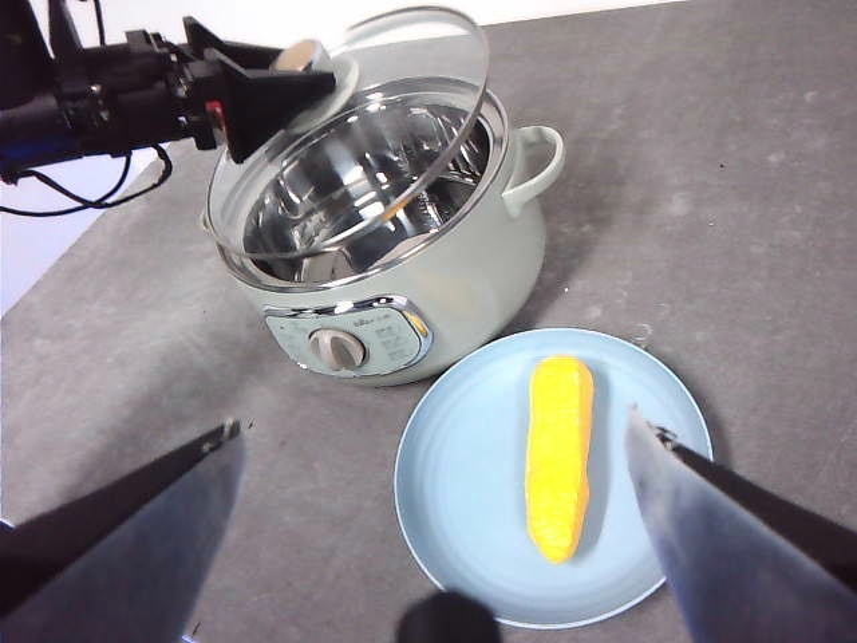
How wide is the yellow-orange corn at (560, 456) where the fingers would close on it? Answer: 4 centimetres
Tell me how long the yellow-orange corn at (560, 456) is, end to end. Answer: 13 centimetres
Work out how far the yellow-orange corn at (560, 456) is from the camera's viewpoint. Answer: 36 centimetres
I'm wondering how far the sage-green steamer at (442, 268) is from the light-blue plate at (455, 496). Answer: 15 centimetres
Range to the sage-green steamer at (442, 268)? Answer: 39 centimetres
